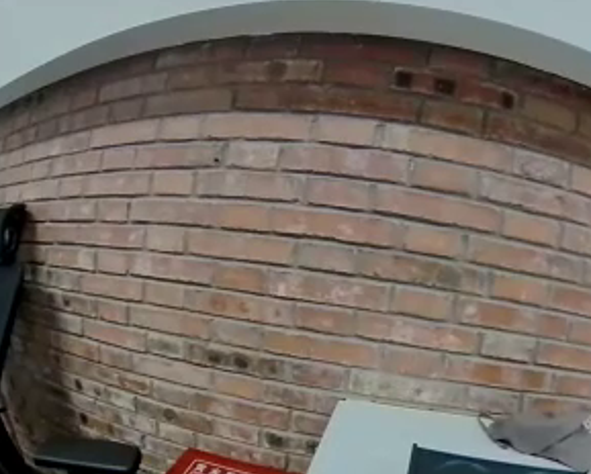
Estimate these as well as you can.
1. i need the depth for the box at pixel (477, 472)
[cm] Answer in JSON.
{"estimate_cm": 23.0}
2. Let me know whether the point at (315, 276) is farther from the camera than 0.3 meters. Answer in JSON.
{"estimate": true}
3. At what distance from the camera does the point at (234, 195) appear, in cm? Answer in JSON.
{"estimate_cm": 65.9}
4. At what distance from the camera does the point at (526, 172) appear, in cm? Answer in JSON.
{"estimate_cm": 46.9}
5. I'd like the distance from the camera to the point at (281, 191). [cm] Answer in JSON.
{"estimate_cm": 62.4}
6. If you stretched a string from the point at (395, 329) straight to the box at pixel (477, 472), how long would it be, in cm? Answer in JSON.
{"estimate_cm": 31.6}
